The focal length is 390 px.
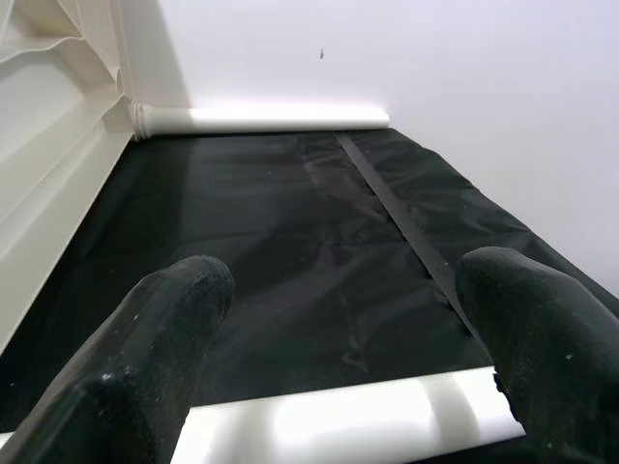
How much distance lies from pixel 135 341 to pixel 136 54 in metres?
0.541

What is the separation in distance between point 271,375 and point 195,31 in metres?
0.457

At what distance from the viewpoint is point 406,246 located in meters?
0.351

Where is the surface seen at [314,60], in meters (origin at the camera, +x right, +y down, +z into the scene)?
(0.009, -0.229, 0.536)

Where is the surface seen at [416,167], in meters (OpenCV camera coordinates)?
(0.142, -0.079, 0.516)

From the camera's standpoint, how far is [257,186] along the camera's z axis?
44.8 centimetres

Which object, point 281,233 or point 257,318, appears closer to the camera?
point 257,318

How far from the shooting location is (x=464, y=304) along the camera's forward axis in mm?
97

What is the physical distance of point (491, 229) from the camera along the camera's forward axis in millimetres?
379

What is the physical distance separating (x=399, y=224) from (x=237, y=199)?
0.170 m

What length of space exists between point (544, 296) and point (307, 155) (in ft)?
1.585

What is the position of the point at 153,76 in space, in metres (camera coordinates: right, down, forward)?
(-0.209, -0.203, 0.525)

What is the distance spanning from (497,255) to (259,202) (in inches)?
13.30

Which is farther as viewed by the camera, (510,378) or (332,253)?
(332,253)

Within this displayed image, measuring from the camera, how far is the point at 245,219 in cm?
37.7

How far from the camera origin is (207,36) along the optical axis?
509 mm

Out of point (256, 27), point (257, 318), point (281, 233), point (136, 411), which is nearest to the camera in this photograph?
point (136, 411)

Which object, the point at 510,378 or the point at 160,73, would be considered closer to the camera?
the point at 510,378

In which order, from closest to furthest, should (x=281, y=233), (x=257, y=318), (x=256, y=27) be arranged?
(x=257, y=318) → (x=281, y=233) → (x=256, y=27)

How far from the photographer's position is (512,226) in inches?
15.08

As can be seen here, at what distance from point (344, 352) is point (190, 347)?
0.179 m

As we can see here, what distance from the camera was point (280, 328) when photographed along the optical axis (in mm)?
255

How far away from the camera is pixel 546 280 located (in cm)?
7.3
